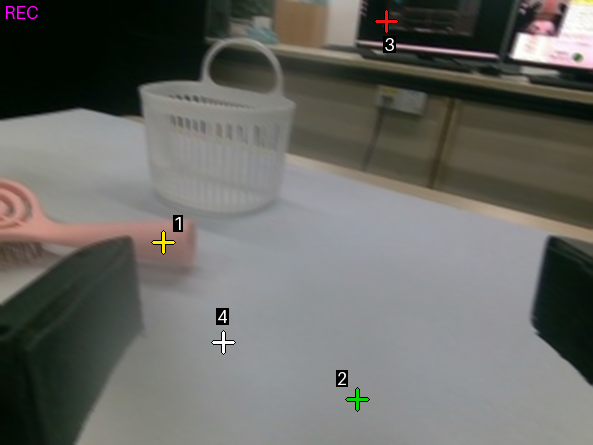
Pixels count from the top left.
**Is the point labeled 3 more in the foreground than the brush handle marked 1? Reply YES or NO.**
NO

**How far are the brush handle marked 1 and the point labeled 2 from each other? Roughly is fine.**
147 millimeters

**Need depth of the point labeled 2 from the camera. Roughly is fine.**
191 millimeters

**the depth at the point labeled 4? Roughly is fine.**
217 millimeters

